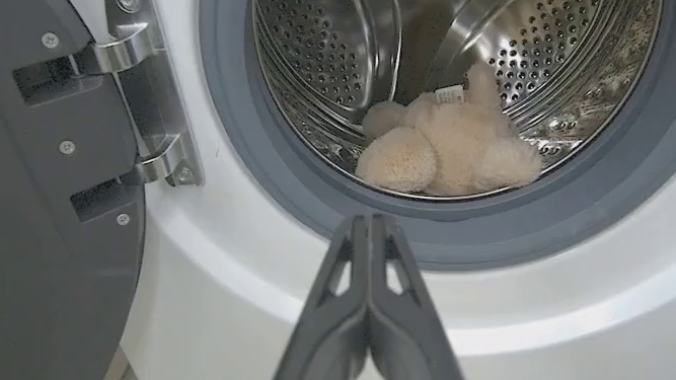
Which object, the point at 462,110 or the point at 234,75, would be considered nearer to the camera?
the point at 234,75

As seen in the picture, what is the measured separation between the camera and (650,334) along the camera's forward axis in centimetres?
39.5

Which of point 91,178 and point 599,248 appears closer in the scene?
point 91,178

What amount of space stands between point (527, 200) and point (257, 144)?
0.781 ft

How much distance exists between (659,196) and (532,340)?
159mm

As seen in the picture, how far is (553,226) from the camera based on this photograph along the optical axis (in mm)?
371

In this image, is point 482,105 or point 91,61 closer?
point 91,61

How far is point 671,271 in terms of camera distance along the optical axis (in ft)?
1.236

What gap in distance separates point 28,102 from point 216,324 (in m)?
0.239

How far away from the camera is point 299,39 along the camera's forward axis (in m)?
0.704

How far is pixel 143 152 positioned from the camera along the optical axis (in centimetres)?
35.6

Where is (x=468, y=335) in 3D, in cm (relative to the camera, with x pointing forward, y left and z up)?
(43.5, -11.5, -13.1)

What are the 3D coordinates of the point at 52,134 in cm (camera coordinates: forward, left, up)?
(28.0, 15.4, 3.0)

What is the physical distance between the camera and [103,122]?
0.969 feet

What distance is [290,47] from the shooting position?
71.9 centimetres

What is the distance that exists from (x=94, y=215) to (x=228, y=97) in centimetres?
11.1

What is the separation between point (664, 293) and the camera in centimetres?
37.7

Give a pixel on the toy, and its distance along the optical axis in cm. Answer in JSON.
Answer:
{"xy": [450, 151], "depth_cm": 49.4}
